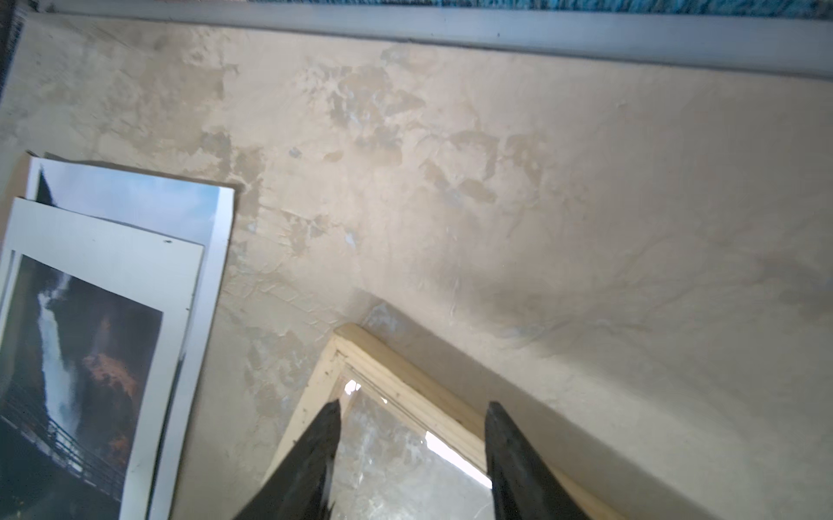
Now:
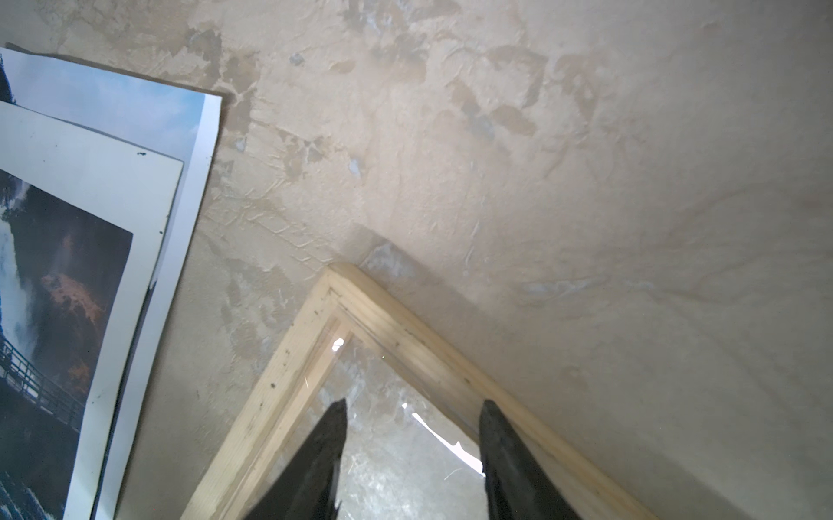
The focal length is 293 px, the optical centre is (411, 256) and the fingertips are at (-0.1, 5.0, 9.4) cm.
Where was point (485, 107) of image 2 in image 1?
[453, 181]
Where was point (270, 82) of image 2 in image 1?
[273, 173]
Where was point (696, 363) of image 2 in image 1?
[653, 386]
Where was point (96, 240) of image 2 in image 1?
[131, 320]
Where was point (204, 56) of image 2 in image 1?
[217, 155]
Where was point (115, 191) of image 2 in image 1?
[146, 276]
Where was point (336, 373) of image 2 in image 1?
[349, 423]
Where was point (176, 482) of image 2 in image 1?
out of view
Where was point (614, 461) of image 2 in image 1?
[597, 482]
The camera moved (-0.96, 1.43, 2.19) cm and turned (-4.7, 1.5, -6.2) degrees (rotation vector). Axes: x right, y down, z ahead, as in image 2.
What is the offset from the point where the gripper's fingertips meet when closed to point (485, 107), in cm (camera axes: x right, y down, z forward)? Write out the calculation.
Match in image 1: (453, 181)
Lens distortion: small
Corrected for the turn = (453, 181) rotated by (4.7, -1.5, 6.2) degrees = (455, 160)
Parallax in y = 160 - 107 = 53 px
Pixels from centre = 160 - 256 = -96 px
Depth = (focal length * move down - pixels from centre * move ahead) / parallax = (293 * 1.43 - (-96) * 2.19) / 53 = (418.99 - (-210.24)) / 53 = 629.23 / 53 = 11.9 cm
Right of the camera: about 3.0 cm
Down from the camera: about -5.7 cm
Offset = (right, down, depth) - fingertips = (3.0, -5.7, 11.9) - (-0.1, 5.0, 9.4) = (3.1, -10.7, 2.5) cm
Between the fingers? no
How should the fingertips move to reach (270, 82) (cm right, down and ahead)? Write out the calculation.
Match in image 1: (273, 173)
Lens distortion: small, but non-square pixels can throw off triangulation
Estimated depth: about 16.2 cm
Right of the camera: about -7.8 cm
Down from the camera: about -9.0 cm
Offset = (right, down, depth) - fingertips = (-7.8, -9.0, 16.2) - (-0.1, 5.0, 9.4) = (-7.7, -14.0, 6.8) cm
Between the fingers? no
